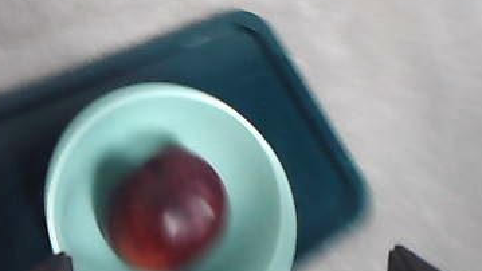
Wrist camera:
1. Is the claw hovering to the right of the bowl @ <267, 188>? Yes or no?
No
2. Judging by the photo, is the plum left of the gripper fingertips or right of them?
left
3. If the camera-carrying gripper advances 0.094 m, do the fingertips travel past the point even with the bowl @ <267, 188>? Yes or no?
No
